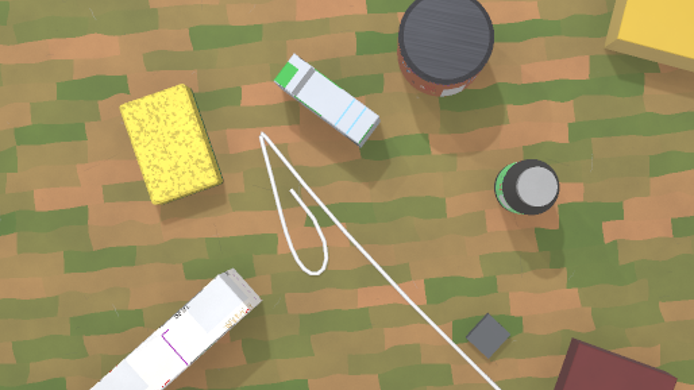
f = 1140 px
(1) How far apart are point (x=627, y=34) and the can at (x=444, y=42) in real space, point to point? (in mm) A rough figure will do. Return JSON.
Solution: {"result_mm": 160}
(2) What's the depth to point (x=273, y=234)? (in mm) A rough figure will do. Return JSON.
Solution: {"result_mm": 975}
(3) Say the depth of the can at (x=444, y=42). (in mm) A rough figure will do. Return JSON.
Solution: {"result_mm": 860}
(4) Kindly provide the distance between the box at (x=327, y=100) and point (x=362, y=116). (in mm) A rough figure will do. Return JSON.
Solution: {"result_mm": 31}
(5) What's the distance from my viewpoint to the box at (x=327, y=100)? (in mm) A rough figure will do. Return JSON.
Solution: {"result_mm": 901}
(6) Give me the depth of the block at (x=488, y=335). (in mm) A rough figure will do. Return JSON.
Solution: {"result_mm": 956}
(7) Is point (x=627, y=34) less than 660mm out from the lens? Return JSON.
Solution: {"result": false}
(8) depth from camera for point (x=172, y=130)
(in mm) A rough figure will do. Return JSON.
Solution: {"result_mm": 942}
